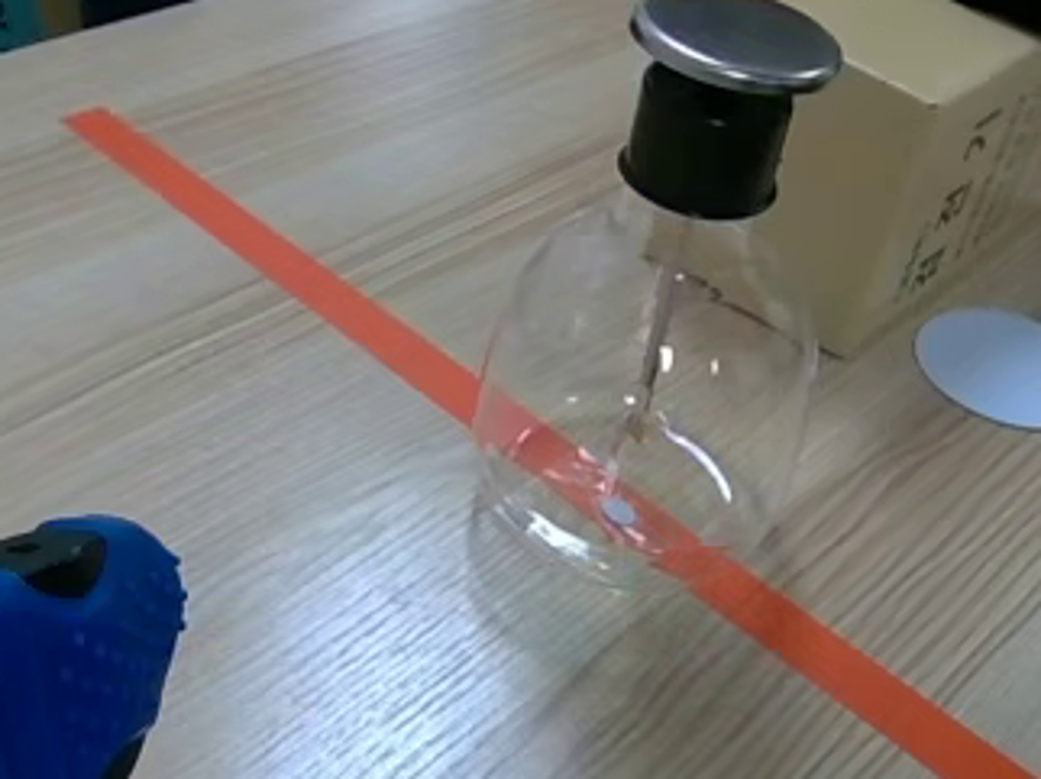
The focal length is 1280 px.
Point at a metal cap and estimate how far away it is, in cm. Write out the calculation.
Location: (729, 40)
Edge pixels: (636, 16), (840, 67)
Span in the image = √((840 - 636)² + (67 - 16)²) = 210 px
True span ≈ 4.7 cm
Distance from the camera = focal length · true span / span in the image = 1280 · 4.7 / 210 = 28.6 cm
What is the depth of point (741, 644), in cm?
36.2
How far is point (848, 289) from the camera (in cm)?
44.7
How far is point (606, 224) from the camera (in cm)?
32.4
